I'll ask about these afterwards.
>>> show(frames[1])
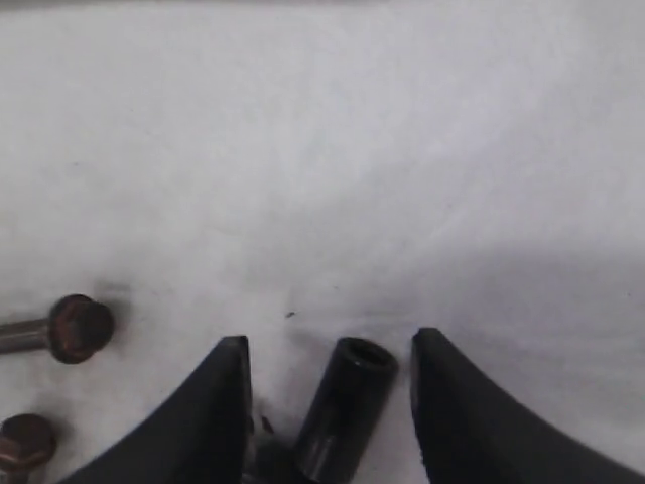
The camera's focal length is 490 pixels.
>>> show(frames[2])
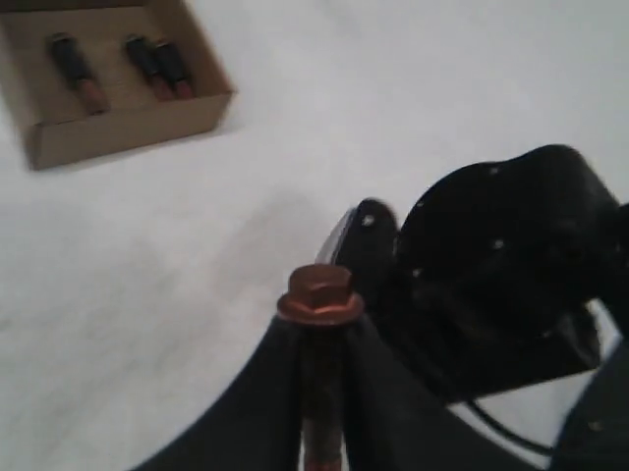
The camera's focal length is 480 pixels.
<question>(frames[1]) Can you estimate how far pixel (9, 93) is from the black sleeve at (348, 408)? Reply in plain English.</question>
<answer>About 14.3 cm, straight-line.</answer>
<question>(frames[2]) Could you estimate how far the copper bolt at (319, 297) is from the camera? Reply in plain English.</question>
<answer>It's about 10.5 cm away.</answer>
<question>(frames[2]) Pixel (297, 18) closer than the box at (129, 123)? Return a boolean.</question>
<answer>false</answer>
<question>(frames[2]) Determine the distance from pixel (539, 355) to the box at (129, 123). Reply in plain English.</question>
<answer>~34.1 cm</answer>
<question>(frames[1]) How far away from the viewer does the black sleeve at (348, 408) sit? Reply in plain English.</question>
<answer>12.7 cm from the camera.</answer>
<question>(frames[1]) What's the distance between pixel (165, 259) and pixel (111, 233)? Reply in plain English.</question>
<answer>2.0 cm or so.</answer>
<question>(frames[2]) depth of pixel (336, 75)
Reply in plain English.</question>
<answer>62.5 cm from the camera.</answer>
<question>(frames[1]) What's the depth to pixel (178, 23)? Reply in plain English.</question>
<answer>It's 14.8 cm away.</answer>
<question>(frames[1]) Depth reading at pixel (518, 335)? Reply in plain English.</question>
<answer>13.0 cm, roughly.</answer>
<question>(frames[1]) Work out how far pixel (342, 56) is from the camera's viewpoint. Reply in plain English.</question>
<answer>About 13.8 cm from the camera.</answer>
